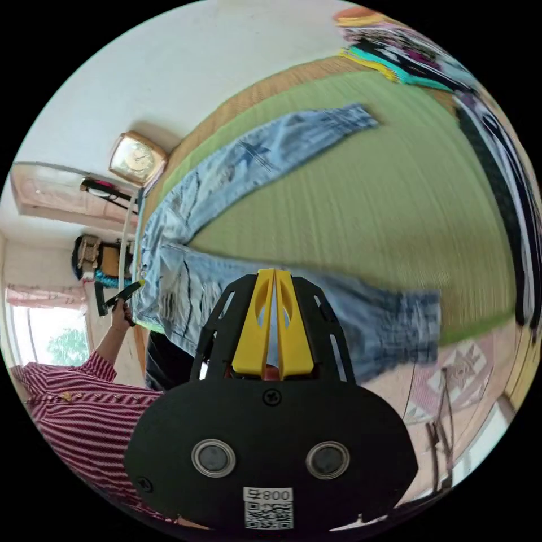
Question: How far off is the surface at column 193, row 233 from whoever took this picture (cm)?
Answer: Roughly 42.2 cm.

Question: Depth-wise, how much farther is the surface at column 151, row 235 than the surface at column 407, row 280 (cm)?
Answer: Roughly 42.7 cm.

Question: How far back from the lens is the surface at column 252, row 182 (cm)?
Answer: Roughly 33.5 cm.

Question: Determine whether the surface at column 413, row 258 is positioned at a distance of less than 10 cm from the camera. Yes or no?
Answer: No.

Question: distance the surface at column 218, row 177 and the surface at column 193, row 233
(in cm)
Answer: Roughly 18.1 cm.

